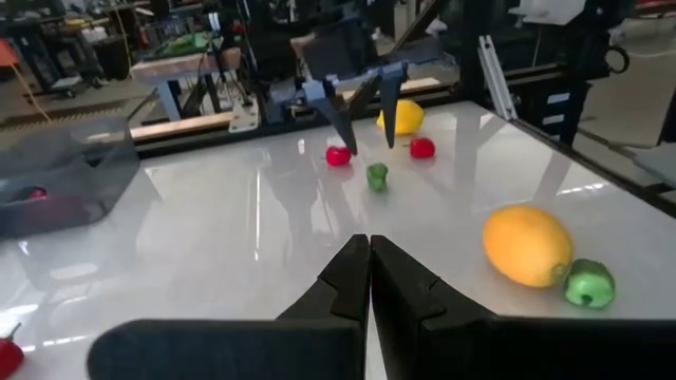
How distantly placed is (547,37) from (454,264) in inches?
105.96

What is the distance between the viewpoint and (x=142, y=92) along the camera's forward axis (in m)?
4.067

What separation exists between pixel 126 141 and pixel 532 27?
2648 mm

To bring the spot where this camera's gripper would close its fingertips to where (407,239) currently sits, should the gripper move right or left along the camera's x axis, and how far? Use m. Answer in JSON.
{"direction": "right", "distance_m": 0.055}

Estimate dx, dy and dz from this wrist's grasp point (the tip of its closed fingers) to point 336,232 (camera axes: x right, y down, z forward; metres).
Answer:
(-0.014, 0.022, 0.243)

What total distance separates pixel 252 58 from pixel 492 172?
375mm

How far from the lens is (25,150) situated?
1.537 feet

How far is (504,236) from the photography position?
0.855 ft

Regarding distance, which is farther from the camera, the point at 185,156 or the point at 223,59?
the point at 223,59

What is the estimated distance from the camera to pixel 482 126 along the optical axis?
52.4 cm

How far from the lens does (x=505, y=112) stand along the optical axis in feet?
1.782

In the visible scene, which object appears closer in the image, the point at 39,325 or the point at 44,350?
the point at 44,350

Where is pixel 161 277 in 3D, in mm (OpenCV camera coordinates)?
(-172, 81, 327)

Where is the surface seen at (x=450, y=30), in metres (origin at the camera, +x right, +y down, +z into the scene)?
(0.185, -0.273, 0.570)

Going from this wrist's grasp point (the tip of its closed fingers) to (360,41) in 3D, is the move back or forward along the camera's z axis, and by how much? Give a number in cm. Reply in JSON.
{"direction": "forward", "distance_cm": 16.7}

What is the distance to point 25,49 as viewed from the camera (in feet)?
13.074

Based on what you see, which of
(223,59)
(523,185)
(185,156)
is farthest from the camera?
(223,59)

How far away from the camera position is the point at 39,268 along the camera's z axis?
359mm

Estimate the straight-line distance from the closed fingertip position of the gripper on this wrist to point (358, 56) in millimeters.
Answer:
232

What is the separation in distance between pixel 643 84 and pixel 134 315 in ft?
11.661

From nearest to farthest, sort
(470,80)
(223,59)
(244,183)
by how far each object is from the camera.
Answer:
(244,183)
(470,80)
(223,59)

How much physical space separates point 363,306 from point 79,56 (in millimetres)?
5684

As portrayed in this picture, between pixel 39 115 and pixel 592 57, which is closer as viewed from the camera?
pixel 592 57

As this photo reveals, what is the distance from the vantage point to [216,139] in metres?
0.573

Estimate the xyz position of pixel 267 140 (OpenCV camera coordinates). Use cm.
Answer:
(-12.0, -8.6, 57.0)

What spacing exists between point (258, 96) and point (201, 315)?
0.394 meters

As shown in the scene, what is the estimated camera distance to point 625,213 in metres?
0.326
